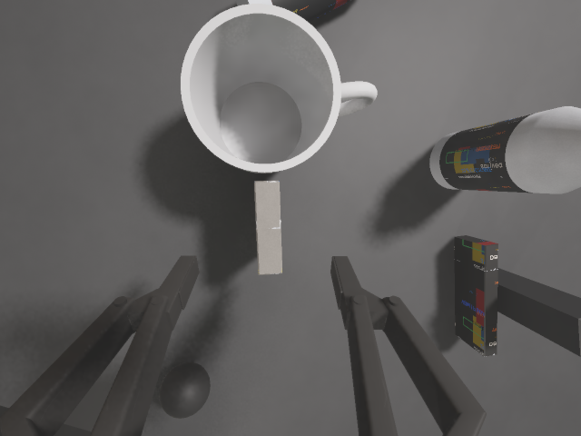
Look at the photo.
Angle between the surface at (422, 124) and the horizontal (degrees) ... 0
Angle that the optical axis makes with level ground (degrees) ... 80
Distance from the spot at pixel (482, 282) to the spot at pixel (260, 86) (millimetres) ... 263
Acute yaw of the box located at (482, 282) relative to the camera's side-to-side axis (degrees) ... 85
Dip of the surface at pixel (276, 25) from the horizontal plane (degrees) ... 90
